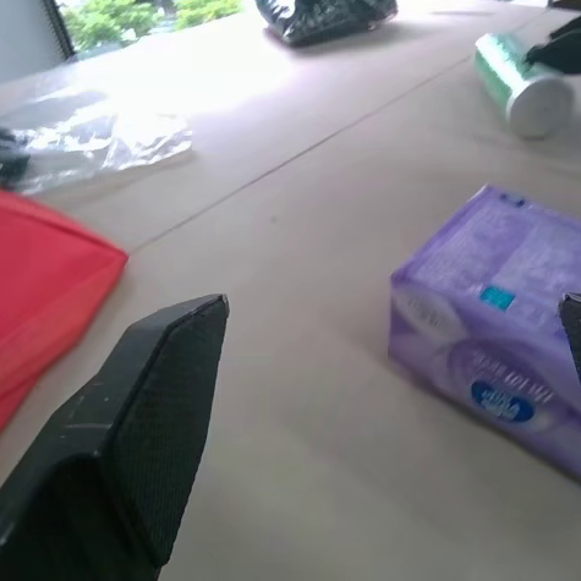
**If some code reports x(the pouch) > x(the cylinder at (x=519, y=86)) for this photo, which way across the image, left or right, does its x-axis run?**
left

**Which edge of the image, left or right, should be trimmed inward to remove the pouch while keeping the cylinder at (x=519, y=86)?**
left

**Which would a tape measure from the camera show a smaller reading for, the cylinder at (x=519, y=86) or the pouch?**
the pouch

